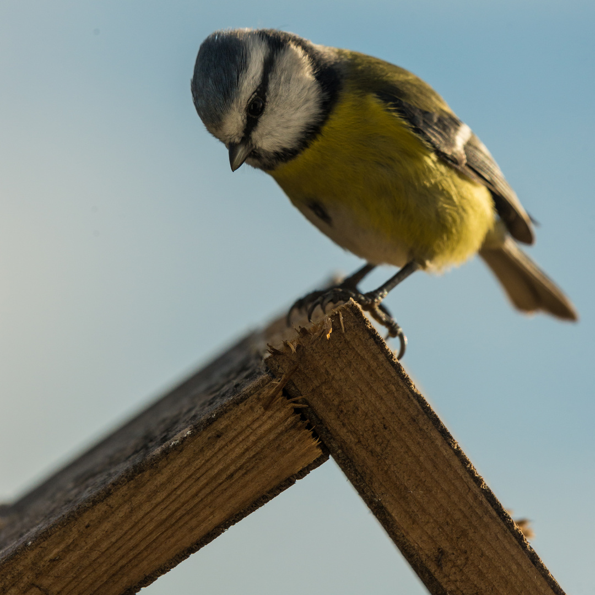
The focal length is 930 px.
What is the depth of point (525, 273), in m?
0.270
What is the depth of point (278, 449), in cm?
14.8
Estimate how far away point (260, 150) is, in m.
0.201
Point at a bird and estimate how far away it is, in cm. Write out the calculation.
Pixel: (369, 165)
Edges: (202, 43), (577, 317)
Span in pixels = √((577 − 202)² + (317 − 43)²) = 464 px
Physical span ≈ 10.2 cm
Depth = focal length × physical span ÷ span in pixels = 930 × 10.2 ÷ 464 = 20.4 cm
